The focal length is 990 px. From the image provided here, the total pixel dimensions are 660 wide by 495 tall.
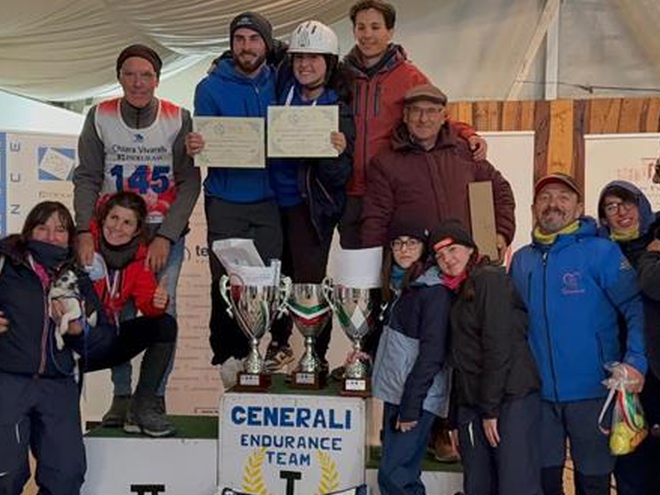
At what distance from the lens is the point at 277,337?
402 centimetres

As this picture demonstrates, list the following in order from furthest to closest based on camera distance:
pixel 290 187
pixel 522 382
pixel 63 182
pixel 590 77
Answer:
pixel 590 77, pixel 63 182, pixel 290 187, pixel 522 382

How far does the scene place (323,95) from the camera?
373cm

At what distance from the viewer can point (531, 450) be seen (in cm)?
304

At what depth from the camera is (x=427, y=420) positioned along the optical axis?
10.7 ft

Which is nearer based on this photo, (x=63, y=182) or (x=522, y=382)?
(x=522, y=382)

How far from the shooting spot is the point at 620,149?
5.69m

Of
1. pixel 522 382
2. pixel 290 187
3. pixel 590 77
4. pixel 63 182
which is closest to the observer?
pixel 522 382

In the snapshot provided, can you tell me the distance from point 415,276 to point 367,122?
2.52 ft

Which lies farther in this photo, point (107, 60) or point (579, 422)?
point (107, 60)

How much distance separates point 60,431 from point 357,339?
1.09 metres

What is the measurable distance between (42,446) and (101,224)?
80cm

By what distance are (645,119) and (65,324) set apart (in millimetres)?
3882

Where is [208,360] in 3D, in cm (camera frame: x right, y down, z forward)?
(-73, 68, 597)

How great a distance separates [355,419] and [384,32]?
56.9 inches

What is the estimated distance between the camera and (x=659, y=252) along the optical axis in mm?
3091

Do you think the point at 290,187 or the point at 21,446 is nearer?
the point at 21,446

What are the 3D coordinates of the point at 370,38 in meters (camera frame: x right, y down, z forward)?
(0.15, -0.78, 3.72)

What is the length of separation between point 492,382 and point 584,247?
0.53 m

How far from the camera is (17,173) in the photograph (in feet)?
19.3

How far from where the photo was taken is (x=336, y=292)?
3599 millimetres

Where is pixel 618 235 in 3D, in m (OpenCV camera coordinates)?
(0.98, -0.04, 3.32)

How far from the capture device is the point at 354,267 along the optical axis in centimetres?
358
